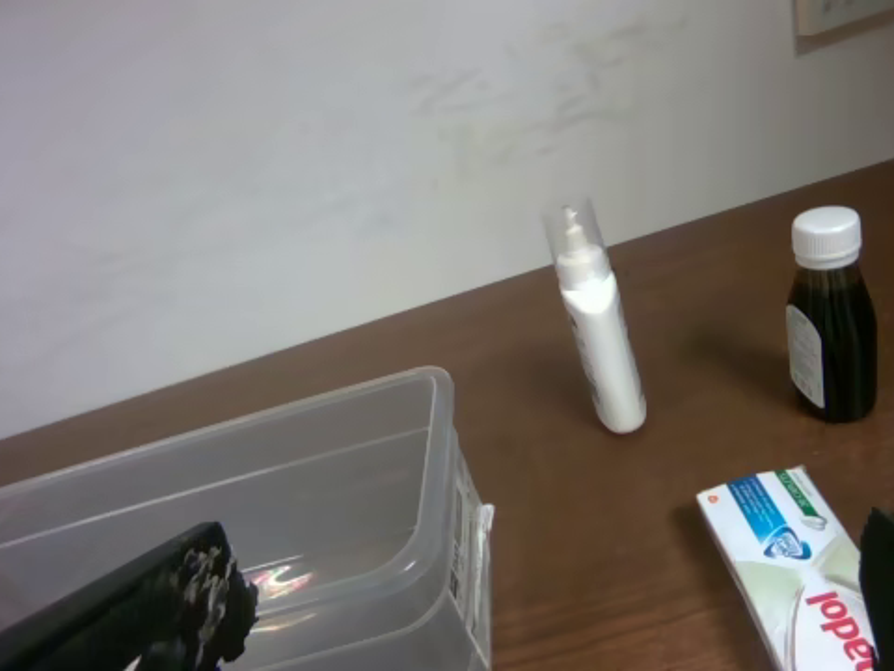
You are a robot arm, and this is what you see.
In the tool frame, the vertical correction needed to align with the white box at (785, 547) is 11cm down.
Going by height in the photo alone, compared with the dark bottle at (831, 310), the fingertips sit lower.
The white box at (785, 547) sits 19cm from the gripper's fingertips.
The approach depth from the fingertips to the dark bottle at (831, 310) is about 21cm.
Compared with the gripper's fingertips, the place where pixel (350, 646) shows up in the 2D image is lower.
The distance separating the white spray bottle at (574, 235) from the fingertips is 25cm.
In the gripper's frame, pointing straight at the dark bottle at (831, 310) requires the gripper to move down.
